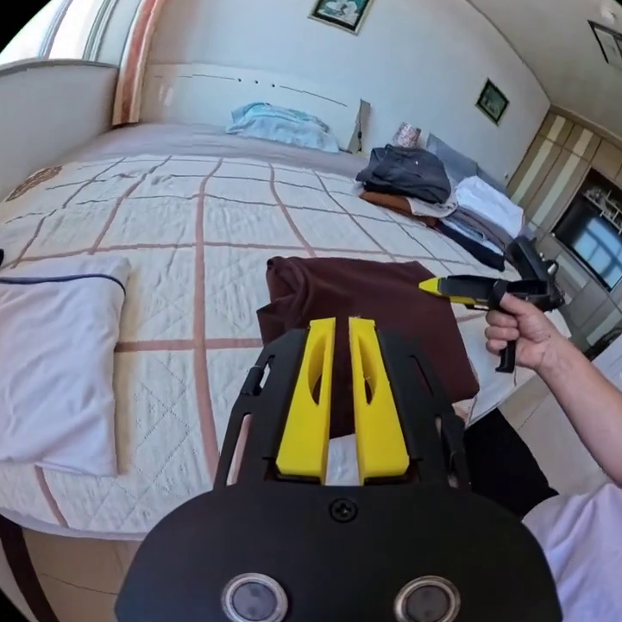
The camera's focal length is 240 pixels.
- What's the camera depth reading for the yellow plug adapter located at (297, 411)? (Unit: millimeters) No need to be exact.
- not in the image
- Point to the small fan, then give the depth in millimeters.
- no small fan visible
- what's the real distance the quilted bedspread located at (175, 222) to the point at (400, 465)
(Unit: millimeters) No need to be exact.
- about 527 mm
